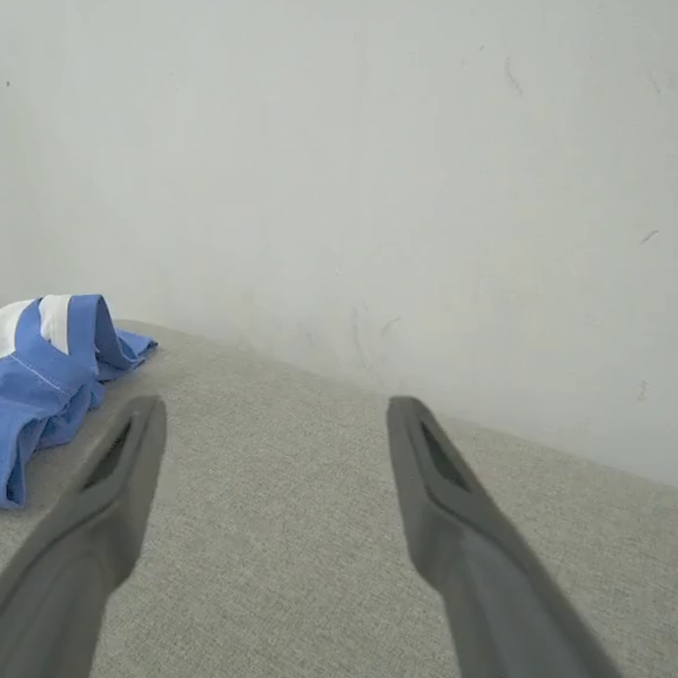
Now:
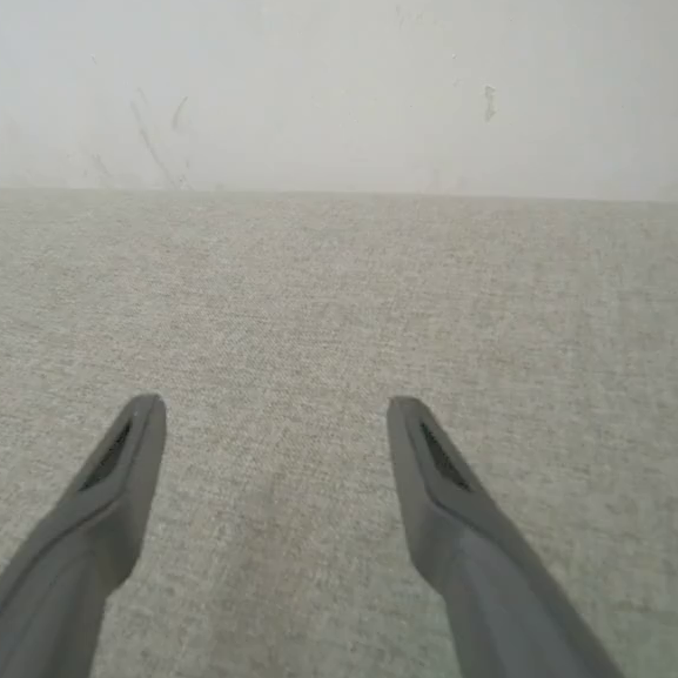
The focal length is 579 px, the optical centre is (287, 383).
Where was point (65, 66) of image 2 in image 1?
[310, 271]
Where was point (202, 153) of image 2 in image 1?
[399, 356]
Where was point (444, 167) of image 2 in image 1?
[597, 422]
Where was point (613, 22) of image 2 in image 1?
out of view
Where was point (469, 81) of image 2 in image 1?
[632, 372]
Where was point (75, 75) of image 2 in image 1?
[316, 280]
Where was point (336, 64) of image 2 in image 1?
[529, 332]
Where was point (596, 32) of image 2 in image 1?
out of view
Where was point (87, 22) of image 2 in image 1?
[340, 251]
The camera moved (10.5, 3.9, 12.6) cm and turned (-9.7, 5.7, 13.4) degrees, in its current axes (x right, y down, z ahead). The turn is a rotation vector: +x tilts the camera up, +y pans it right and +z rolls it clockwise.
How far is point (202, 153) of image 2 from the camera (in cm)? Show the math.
In image 1: (399, 356)
Lens distortion: small
Without the rotation = (399, 356) rotated by (9.7, -5.7, -13.4) degrees = (322, 239)
Disparity in x = 322 - 202 = 120 px
Pixels from centre = 322 - 287 = 35 px
Depth = (focal length * move right - pixels from centre * move ahead) / disparity = (579 * 10.5 - 35 * 12.6) / 120 = (6079.5 - 441) / 120 = 5638.5 / 120 = 47.0 cm
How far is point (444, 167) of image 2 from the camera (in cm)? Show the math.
In image 1: (597, 422)
Lens distortion: small
Without the rotation = (597, 422) rotated by (9.7, -5.7, -13.4) degrees = (520, 261)
Disparity in y = 261 - 167 = 94 px
Pixels from centre = 261 - 383 = -122 px
Depth = (focal length * move down - pixels from centre * move ahead) / disparity = (579 * 3.9 - (-122) * 12.6) / 94 = (2258.1 - (-1537.2)) / 94 = 3795.3 / 94 = 40.4 cm
